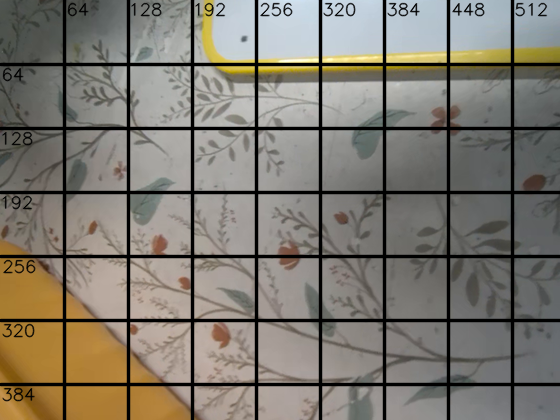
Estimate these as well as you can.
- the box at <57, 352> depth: 17.5 cm
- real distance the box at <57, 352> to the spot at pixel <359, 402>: 13.4 cm
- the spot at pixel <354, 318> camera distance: 15.4 cm
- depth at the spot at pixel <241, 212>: 17.8 cm
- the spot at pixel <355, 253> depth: 15.2 cm
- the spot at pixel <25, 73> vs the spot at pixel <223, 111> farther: the spot at pixel <25, 73>
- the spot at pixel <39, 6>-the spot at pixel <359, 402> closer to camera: the spot at pixel <359, 402>
